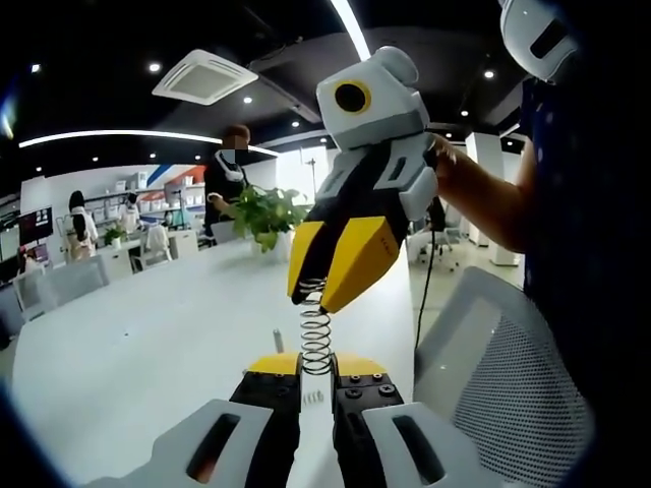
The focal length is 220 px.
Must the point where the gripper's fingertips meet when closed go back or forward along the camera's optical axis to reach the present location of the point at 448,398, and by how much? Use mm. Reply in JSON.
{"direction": "forward", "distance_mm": 67}

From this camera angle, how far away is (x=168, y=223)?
3.45 m

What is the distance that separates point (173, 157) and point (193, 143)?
61.0cm

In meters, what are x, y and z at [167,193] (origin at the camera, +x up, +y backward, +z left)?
(1.139, -3.317, 3.039)

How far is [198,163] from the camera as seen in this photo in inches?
174.36

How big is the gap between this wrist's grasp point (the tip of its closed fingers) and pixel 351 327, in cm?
30.9

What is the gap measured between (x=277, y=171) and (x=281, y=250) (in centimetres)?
535.3

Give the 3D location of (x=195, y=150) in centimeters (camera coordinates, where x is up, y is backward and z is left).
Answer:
(252.3, -429.0, 316.8)

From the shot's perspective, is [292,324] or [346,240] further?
[292,324]

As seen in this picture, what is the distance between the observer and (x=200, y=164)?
4.46 metres

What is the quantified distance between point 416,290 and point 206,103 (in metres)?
3.48

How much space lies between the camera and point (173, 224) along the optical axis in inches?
138.47

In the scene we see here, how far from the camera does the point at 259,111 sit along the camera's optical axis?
356.9cm

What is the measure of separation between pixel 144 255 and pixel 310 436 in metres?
2.97

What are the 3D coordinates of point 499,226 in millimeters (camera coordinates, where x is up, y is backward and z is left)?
(35, -220, -243)

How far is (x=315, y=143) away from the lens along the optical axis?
207.63 inches

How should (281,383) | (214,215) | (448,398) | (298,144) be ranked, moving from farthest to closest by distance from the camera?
(298,144)
(214,215)
(448,398)
(281,383)

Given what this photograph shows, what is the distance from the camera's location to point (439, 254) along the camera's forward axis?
362.5 cm

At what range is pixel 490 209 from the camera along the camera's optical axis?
212 millimetres

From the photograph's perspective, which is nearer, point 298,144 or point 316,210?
point 316,210

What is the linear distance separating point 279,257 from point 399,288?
506 mm

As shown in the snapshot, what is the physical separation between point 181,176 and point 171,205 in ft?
4.12

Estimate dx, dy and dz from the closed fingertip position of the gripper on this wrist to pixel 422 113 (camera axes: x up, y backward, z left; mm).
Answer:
(159, -4, -69)

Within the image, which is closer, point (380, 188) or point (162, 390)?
point (380, 188)

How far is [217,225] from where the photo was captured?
1.38 meters

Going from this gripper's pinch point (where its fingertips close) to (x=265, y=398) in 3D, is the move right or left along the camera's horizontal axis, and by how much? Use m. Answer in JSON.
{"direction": "left", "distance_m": 0.024}

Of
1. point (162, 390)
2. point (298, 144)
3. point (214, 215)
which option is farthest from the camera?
point (298, 144)
